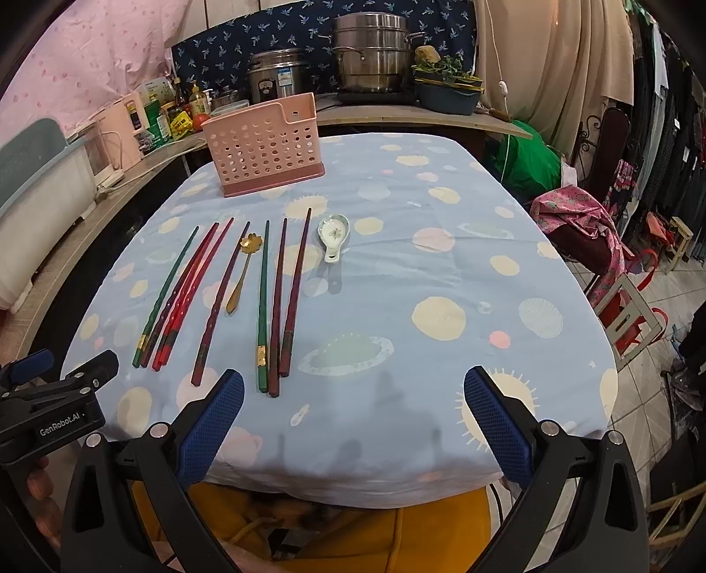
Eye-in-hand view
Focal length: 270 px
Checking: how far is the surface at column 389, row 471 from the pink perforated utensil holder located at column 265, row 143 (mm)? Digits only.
452
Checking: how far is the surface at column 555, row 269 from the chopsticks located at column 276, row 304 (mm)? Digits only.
313
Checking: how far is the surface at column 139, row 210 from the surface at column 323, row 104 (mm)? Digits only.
725
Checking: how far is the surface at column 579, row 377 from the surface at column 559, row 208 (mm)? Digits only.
892
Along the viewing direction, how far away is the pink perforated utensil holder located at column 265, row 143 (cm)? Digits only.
37.1
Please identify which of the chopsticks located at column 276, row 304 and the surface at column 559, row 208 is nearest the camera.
chopsticks located at column 276, row 304
